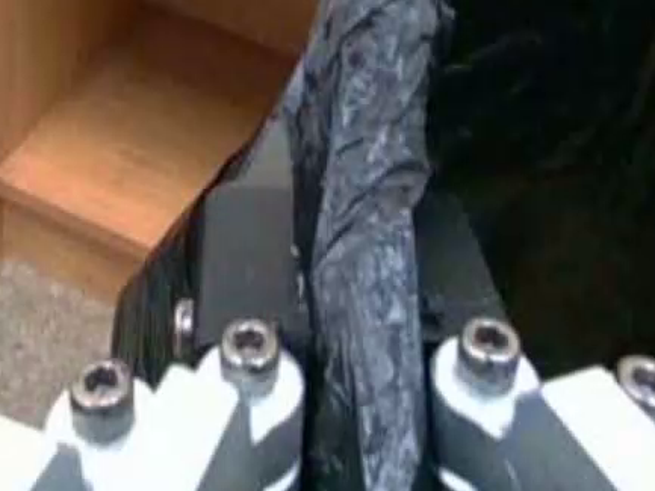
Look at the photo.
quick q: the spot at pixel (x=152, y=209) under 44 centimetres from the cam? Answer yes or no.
no

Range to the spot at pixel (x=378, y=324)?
roughly 9.9 centimetres

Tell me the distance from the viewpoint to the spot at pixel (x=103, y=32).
roughly 70.3 centimetres

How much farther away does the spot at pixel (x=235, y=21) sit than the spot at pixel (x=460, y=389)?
roughly 70.9 centimetres

